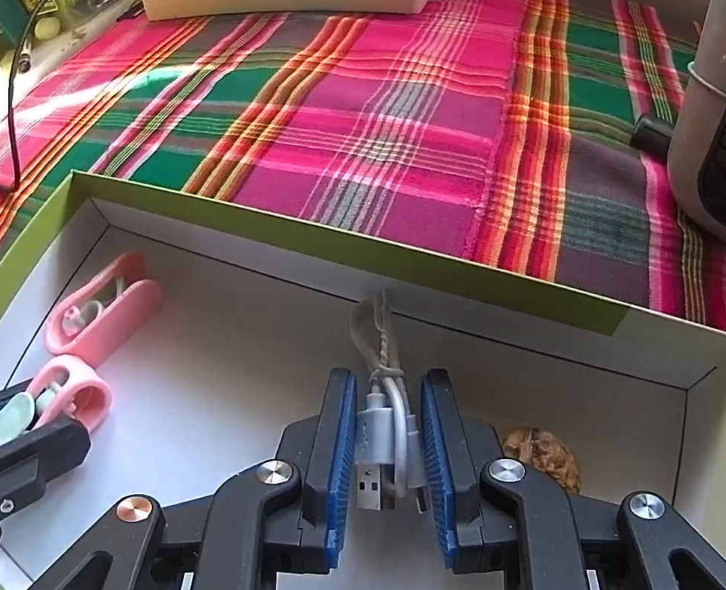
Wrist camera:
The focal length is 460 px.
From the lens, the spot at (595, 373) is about 0.125m away.
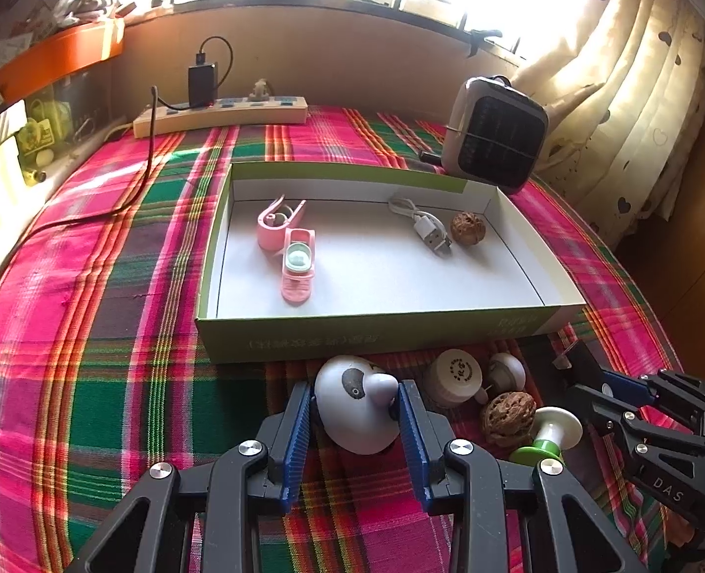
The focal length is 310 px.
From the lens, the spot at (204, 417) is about 0.117m away.
